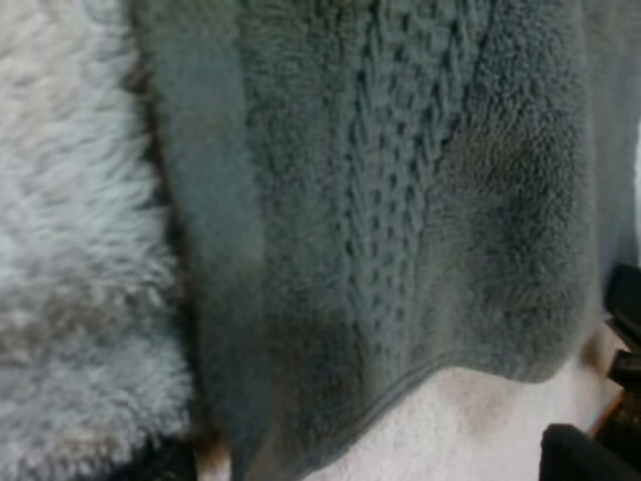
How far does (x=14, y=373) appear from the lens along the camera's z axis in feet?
0.27

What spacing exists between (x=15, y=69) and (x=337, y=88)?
0.158ft

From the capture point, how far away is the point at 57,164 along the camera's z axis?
0.267ft

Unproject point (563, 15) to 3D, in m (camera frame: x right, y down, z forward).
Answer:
(0.047, -0.048, 0.125)

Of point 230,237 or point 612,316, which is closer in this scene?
point 230,237

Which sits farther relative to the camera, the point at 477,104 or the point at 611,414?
the point at 611,414

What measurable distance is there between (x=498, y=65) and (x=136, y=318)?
0.271ft

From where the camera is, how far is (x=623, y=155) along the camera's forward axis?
234 millimetres

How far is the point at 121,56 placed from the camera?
86 millimetres

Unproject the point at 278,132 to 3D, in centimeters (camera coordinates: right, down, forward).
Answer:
(-0.9, -1.9, 9.6)

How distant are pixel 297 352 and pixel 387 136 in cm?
4.3

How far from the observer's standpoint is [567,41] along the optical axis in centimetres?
12.7

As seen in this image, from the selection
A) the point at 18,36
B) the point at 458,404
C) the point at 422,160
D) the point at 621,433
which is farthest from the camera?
the point at 621,433

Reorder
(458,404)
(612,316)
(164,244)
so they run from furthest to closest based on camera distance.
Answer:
(612,316) → (458,404) → (164,244)

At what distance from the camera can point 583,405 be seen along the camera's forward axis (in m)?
0.38

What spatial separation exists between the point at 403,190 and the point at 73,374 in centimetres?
6.6

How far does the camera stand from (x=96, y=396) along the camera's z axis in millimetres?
95

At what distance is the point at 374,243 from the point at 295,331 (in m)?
0.02

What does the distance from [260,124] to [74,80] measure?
0.03 m

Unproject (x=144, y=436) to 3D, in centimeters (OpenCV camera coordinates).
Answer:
(-3.3, 3.2, 10.6)

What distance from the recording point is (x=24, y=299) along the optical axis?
0.08 meters

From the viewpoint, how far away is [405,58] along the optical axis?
0.11 metres

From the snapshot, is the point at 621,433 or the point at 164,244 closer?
the point at 164,244
